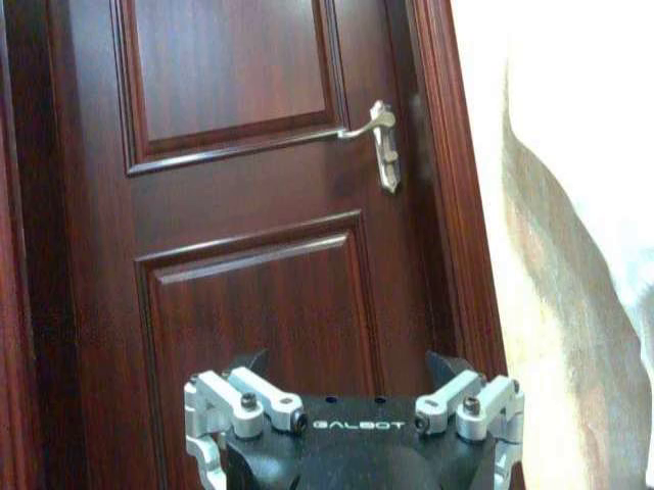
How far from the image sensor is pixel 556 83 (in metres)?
0.623

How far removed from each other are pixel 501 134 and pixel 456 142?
0.323 ft

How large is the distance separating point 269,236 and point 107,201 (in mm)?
309

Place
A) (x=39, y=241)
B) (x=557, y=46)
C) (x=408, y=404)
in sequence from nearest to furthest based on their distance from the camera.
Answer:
(x=408, y=404)
(x=39, y=241)
(x=557, y=46)

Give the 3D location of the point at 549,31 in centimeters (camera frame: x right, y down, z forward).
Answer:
(40.9, -30.8, 63.0)

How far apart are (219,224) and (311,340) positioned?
0.247 m

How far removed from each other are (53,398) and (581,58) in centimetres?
104.0

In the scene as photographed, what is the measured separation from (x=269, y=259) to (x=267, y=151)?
0.162m

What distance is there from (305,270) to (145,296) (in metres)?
0.303

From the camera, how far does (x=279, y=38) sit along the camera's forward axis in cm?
68.5

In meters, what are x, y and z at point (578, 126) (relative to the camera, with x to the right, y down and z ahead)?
(0.459, -0.170, 0.621)

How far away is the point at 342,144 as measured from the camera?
67.7cm

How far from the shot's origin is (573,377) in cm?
58.1

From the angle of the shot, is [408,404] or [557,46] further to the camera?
[557,46]

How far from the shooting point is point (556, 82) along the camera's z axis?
623 millimetres

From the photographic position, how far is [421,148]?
2.059 ft

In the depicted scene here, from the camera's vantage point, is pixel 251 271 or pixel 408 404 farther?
pixel 251 271

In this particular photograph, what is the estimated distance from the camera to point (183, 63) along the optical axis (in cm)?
66.5

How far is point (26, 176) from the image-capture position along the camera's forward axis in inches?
21.22

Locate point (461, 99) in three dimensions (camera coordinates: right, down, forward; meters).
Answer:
(0.223, -0.194, 0.581)

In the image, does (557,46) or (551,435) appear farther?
(557,46)

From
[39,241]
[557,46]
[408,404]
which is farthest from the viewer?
[557,46]

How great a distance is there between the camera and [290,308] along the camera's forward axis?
648mm
